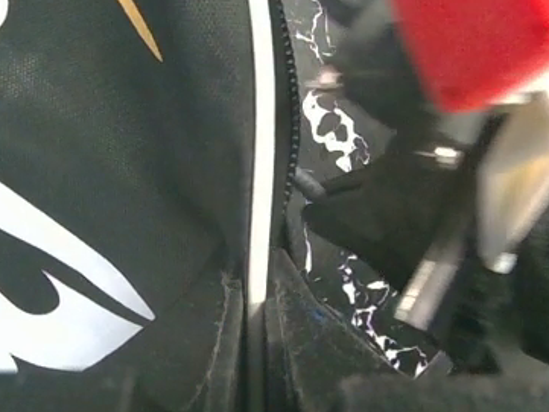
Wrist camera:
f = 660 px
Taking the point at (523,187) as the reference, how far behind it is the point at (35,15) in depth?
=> about 0.144 meters
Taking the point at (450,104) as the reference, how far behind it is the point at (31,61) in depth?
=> about 0.183 meters
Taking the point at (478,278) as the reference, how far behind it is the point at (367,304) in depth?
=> about 0.262 meters
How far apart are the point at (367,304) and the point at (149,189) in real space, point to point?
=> about 0.160 meters
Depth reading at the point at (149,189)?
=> about 0.305 meters
